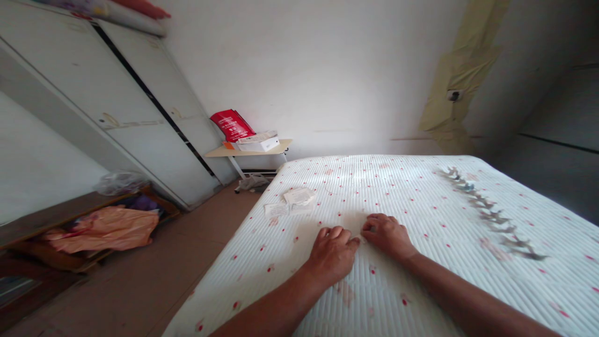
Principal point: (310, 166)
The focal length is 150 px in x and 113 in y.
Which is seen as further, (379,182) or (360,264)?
(379,182)

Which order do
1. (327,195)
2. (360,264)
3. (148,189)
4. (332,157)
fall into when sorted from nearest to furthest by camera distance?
(360,264) < (327,195) < (332,157) < (148,189)

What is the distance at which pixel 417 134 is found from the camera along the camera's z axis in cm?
118.8

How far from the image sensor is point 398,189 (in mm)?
490

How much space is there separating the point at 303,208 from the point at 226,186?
166.6 centimetres

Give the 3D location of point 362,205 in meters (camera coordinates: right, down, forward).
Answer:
(0.157, 0.157, 0.446)

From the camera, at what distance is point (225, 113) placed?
4.135 ft

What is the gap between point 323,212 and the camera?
1.440ft

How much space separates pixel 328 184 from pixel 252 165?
1426mm

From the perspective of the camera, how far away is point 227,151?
155.1 cm

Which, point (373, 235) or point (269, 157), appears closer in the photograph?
point (373, 235)

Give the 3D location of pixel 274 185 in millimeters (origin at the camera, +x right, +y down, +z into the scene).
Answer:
(-150, 105, 606)

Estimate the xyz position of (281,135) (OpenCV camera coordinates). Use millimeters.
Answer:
(-291, -403, 1446)

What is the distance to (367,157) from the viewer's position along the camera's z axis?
0.725 meters

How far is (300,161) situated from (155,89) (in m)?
1.419

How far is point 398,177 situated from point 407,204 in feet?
0.527

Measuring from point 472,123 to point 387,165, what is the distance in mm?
1040

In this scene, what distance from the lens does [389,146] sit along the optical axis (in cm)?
130.3

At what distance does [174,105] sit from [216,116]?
35.3cm

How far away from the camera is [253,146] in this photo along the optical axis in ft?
4.012

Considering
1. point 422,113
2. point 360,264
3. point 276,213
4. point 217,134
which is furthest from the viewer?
point 217,134

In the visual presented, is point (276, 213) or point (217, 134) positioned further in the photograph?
point (217, 134)

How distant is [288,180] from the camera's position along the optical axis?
625mm
